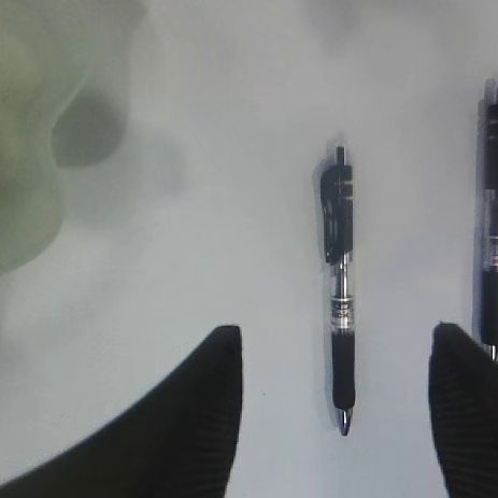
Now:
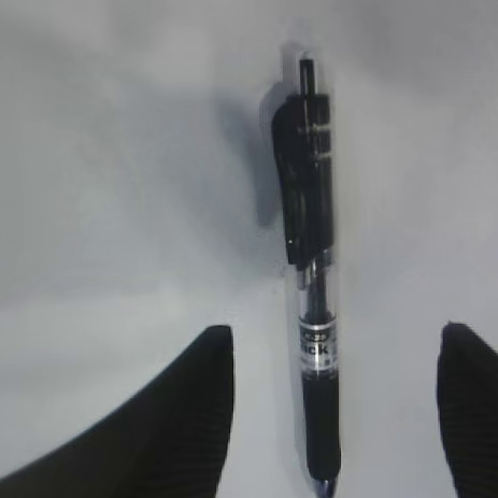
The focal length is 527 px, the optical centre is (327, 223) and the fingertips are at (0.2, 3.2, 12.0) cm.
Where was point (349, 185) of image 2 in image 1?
[362, 218]
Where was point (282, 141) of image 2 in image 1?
[325, 190]
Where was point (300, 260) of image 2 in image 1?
[333, 260]
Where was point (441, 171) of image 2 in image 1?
[415, 211]
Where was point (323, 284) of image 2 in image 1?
[346, 273]
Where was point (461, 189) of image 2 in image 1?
[428, 222]
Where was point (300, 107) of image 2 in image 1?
[336, 171]
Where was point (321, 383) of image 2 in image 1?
[344, 338]
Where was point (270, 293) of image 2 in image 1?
[312, 282]
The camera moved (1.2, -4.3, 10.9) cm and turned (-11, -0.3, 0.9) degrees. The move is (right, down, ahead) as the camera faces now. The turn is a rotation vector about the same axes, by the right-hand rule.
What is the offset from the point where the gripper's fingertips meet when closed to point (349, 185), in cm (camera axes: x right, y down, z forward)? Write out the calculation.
Same point in image 1: (362, 218)
Lens distortion: small
Without the rotation = (362, 218) rotated by (11, 0.3, -0.9) degrees = (365, 115)
Shift in y = 115 - 185 = -70 px
Pixels from centre = 115 - 223 = -108 px
Depth = (focal length * move down - pixels from centre * move ahead) / shift = (527 * (-4.3) - (-108) * 10.9) / (-70) = (-2266.1 - (-1177.2)) / (-70) = -1088.9 / (-70) = 15.6 cm
Right of the camera = (x - centre x) * depth / focal length = (349 - 327) * 15.6 / 527 = 0.7 cm
Down from the camera = (y - centre y) * depth / focal length = (185 - 223) * 15.6 / 527 = -1.1 cm
Offset = (right, down, depth) - fingertips = (0.7, -1.1, 15.6) - (0.2, 3.2, 12.0) = (0.5, -4.3, 3.6) cm
Between the fingers? no
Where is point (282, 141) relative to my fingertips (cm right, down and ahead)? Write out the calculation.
Same point in image 1: (325, 190)
Lens distortion: small
Without the rotation = (325, 190) rotated by (11, 0.3, -0.9) degrees = (326, 86)
Shift in y = 86 - 141 = -55 px
Pixels from centre = 86 - 223 = -137 px
Depth = (focal length * move down - pixels from centre * move ahead) / shift = (527 * (-4.3) - (-137) * 10.9) / (-55) = (-2266.1 - (-1493.3)) / (-55) = -772.8 / (-55) = 14.1 cm
Right of the camera = (x - centre x) * depth / focal length = (282 - 327) * 14.1 / 527 = -1.2 cm
Down from the camera = (y - centre y) * depth / focal length = (141 - 223) * 14.1 / 527 = -2.2 cm
Offset = (right, down, depth) - fingertips = (-1.2, -2.2, 14.1) - (0.2, 3.2, 12.0) = (-1.4, -5.4, 2.1) cm
Between the fingers? no
